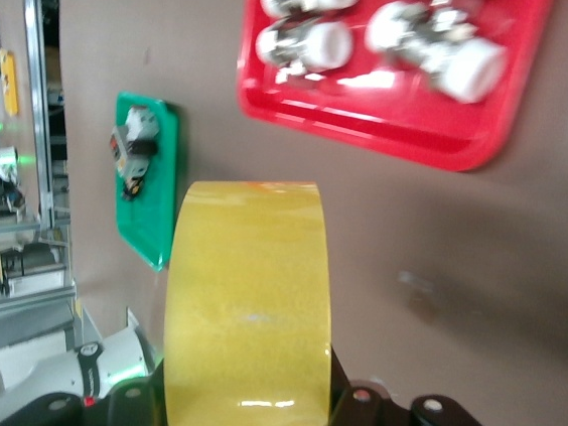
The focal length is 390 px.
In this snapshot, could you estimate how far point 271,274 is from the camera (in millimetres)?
112

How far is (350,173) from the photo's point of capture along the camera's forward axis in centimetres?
41.5

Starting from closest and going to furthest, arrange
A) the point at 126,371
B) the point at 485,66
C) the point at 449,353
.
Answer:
the point at 485,66, the point at 449,353, the point at 126,371

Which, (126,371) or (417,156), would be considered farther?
(126,371)

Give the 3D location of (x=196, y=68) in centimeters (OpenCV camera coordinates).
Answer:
(-14.1, -23.3, 63.2)

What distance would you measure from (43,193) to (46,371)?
1.353 meters

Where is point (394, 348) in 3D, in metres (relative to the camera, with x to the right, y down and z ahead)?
(0.113, 0.140, 0.397)

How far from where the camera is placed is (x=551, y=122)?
27.3 centimetres

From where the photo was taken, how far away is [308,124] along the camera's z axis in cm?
42.0

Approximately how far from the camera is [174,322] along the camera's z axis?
110mm

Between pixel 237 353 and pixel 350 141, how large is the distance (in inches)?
12.10

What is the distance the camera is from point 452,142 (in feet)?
1.032

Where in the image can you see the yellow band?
[248, 312]

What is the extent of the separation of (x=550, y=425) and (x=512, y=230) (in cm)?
15.2

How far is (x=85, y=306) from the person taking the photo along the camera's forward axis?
1439 mm

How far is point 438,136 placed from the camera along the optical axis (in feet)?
1.082

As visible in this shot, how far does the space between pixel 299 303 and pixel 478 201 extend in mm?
262

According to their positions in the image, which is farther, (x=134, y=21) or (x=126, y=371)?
(x=126, y=371)
